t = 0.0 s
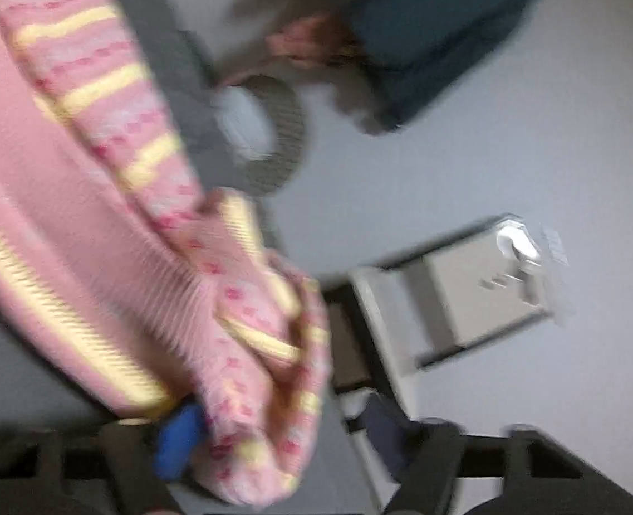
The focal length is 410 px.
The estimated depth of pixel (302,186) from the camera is 1.6 m.
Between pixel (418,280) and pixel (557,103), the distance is 0.9 m.
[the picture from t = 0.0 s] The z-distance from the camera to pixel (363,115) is 1.5 m.
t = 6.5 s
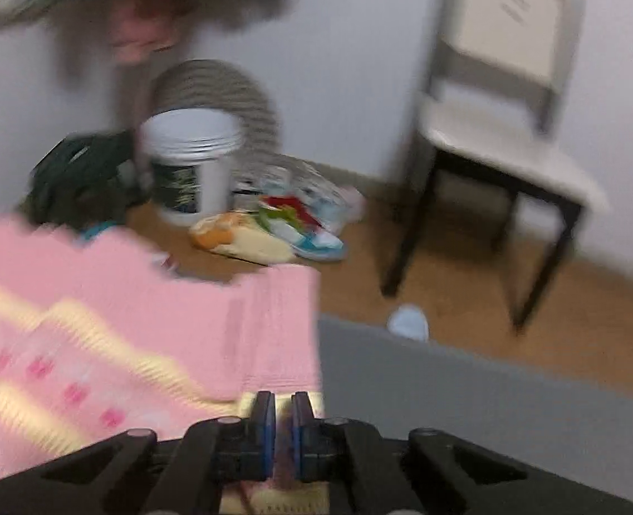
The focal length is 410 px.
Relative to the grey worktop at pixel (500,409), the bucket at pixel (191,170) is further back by 0.9 m.
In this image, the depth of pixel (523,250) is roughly 1.4 m.
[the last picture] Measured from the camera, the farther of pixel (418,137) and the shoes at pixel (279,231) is pixel (418,137).
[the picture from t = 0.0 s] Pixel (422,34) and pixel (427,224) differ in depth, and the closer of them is pixel (422,34).
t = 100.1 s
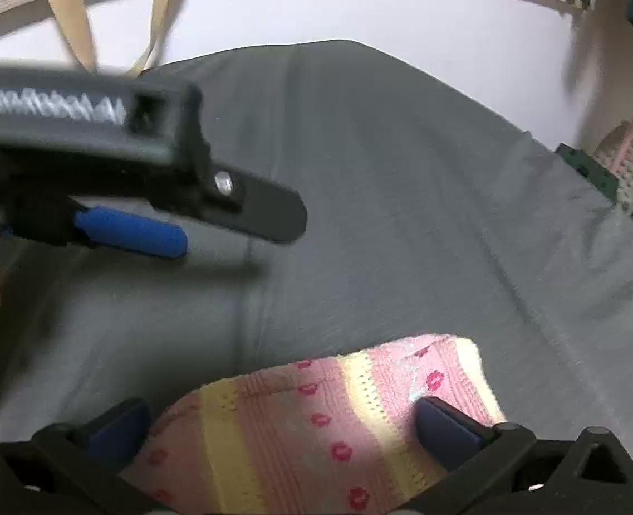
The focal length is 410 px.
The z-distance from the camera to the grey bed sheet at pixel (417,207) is 0.3 m.
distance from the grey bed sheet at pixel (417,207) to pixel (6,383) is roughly 0.3 m
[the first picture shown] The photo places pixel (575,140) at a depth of 1.3 m.
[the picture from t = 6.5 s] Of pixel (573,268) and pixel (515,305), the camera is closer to pixel (515,305).
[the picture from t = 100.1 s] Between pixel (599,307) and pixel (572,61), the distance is 1.1 m.
